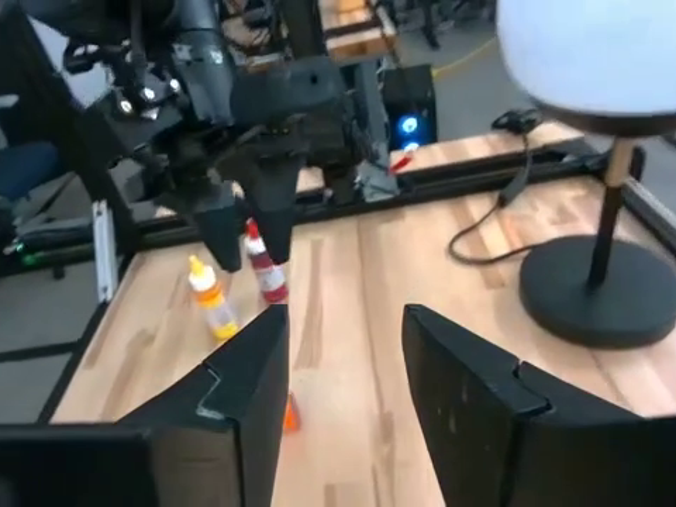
Tell me the distance between the camera and the spot at <435, 395>.
A: 5 cm
B: 9 cm
B
Which is further off, the spot at <444, 71> or the spot at <154, 27>?
A: the spot at <444, 71>
B: the spot at <154, 27>
A
If you measured straight from the spot at <154, 27> to the spot at <362, 44> with a ruler, what would you get?
A: 206 cm
B: 141 cm
B
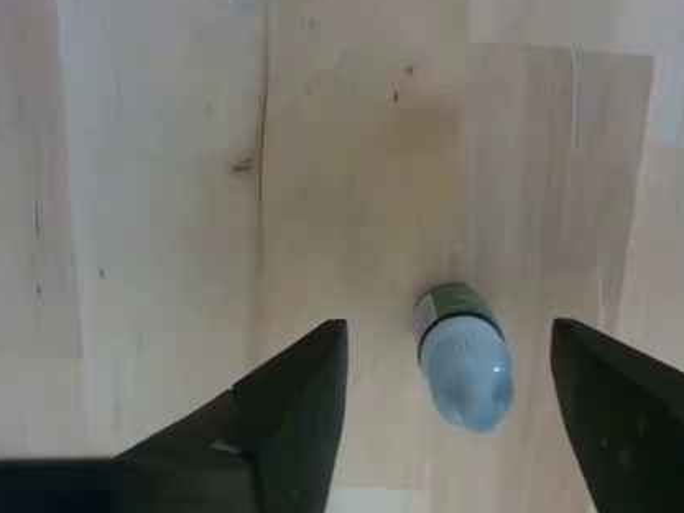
Tell me the distance between the camera and the spot at <556, 127>.
A: 19 cm
B: 30 cm
C: 12 cm
D: 7 cm
C
Which is further off, the spot at <342, 51> or the spot at <594, 365>?
A: the spot at <594, 365>
B: the spot at <342, 51>
B
If you measured straight from the spot at <625, 326> to the spot at <392, 237> with a ruler, what would you get?
A: 6 cm
B: 10 cm
A
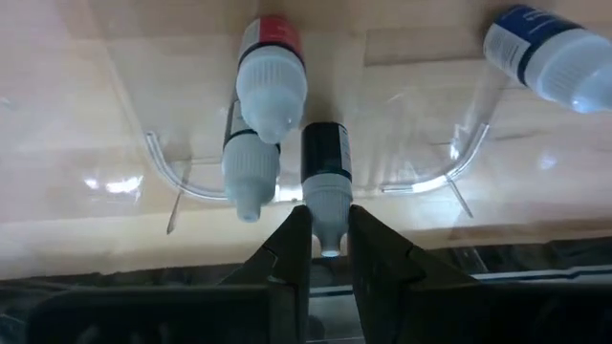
Tell me the distance between the camera and the spot at <110, 107>.
A: 12 cm
B: 6 cm
C: 3 cm
A
Which is further off, the spot at <257, 270> or the spot at <445, 104>?
A: the spot at <445, 104>
B: the spot at <257, 270>
A
If you measured straight from the spot at <257, 270> to the spot at <124, 22> with a ruler, what would you get?
A: 17 cm
B: 9 cm
B
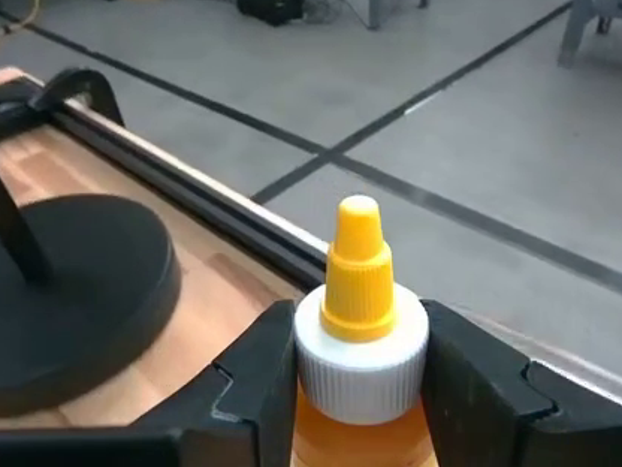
Tell me the distance between the camera and the spot at <516, 42>.
A: 187 cm
B: 279 cm
C: 417 cm
B
Which is further off, the spot at <111, 72> or the spot at <450, 232>?
A: the spot at <111, 72>
B: the spot at <450, 232>
A
If you measured straight from the spot at <72, 238> to the spot at <619, 124> with a ruler, what would you get?
A: 141 cm
B: 233 cm
B
